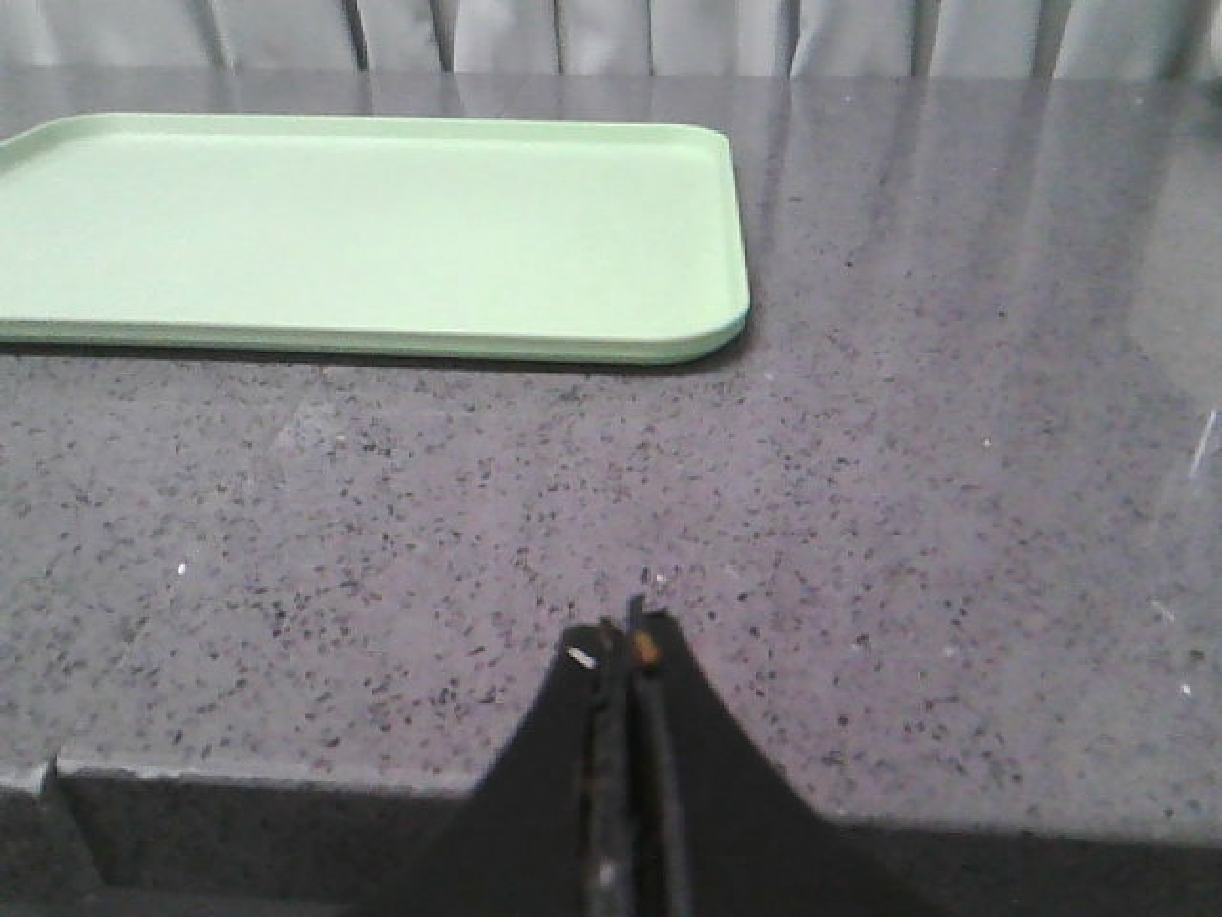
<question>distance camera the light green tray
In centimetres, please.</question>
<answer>about 40.4 centimeters</answer>
